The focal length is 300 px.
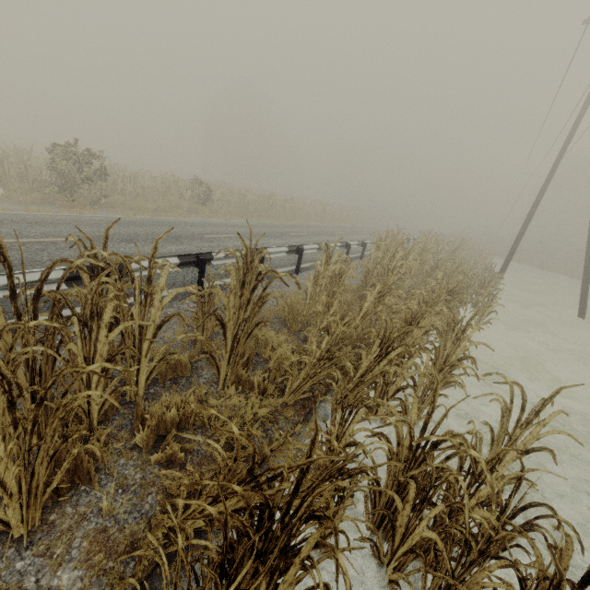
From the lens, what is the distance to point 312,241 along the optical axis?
15.2 metres

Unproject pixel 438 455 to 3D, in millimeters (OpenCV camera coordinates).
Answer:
(1268, 1423, 2609)

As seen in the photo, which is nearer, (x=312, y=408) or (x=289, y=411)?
(x=289, y=411)

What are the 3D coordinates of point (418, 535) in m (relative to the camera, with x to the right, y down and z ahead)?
(0.95, 1.83, 2.25)

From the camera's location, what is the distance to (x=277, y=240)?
1351cm

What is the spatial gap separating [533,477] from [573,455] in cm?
145

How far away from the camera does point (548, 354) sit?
31.6 ft

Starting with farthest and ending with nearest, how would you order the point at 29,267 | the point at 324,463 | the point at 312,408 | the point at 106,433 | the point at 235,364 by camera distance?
the point at 29,267, the point at 312,408, the point at 235,364, the point at 106,433, the point at 324,463

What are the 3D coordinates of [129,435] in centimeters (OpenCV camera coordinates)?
(-167, 142, 298)

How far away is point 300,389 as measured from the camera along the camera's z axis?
395 cm

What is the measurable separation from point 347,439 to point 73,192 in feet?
49.5

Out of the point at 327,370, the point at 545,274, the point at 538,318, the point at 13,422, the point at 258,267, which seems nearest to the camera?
the point at 13,422

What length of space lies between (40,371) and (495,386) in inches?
321

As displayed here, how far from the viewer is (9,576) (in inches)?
76.1

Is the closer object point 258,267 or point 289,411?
point 289,411

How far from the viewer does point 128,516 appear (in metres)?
2.42

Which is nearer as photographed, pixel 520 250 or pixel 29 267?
pixel 29 267

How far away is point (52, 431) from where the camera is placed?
6.07 feet

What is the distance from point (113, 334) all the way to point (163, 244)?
6.85 metres

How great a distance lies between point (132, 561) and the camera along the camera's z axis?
222cm

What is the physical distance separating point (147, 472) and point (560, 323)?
1823 centimetres

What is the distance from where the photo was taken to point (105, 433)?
8.87 ft
